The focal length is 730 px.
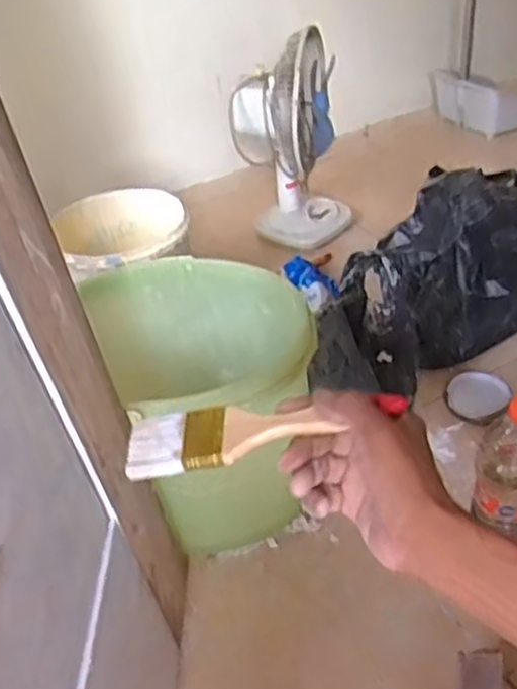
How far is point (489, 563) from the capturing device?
384 millimetres

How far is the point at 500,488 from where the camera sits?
79.3 centimetres

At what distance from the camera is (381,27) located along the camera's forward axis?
6.139 ft

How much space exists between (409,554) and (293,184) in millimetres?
1161

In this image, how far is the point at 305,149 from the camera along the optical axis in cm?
141.4

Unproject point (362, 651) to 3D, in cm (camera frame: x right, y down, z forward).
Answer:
(11.0, 33.1, 74.0)

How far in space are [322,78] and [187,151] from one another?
0.494 meters

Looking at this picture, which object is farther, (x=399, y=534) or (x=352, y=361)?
(x=352, y=361)

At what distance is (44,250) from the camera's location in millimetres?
583

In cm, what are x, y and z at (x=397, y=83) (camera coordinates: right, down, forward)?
(35.0, -62.1, 192.2)

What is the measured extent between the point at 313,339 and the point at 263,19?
1.201m

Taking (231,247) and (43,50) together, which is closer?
(231,247)

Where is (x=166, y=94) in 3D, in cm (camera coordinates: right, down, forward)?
(-19.0, -53.2, 180.5)

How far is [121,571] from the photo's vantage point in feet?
2.076

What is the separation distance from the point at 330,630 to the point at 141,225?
2.483 ft

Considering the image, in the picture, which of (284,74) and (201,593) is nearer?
(201,593)

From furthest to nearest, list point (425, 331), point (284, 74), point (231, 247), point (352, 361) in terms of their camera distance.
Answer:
point (231, 247) > point (284, 74) > point (425, 331) > point (352, 361)

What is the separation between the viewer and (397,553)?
41.4cm

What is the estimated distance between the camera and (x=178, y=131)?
1834 mm

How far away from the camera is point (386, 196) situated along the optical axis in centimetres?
189.5

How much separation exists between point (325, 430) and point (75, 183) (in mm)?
1599

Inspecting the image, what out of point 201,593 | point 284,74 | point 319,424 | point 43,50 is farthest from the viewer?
point 43,50

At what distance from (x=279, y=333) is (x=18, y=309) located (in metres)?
0.458
